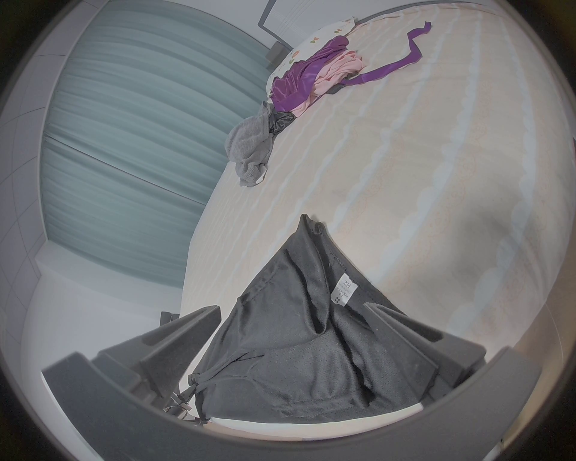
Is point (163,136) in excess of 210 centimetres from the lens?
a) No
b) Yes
a)
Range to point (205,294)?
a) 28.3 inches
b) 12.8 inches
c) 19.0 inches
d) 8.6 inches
c)
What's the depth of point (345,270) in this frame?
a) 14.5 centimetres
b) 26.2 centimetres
a)
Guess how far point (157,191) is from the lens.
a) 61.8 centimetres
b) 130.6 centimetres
b)
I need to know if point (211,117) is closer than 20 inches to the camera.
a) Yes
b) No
b)
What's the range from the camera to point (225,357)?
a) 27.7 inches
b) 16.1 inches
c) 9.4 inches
c)
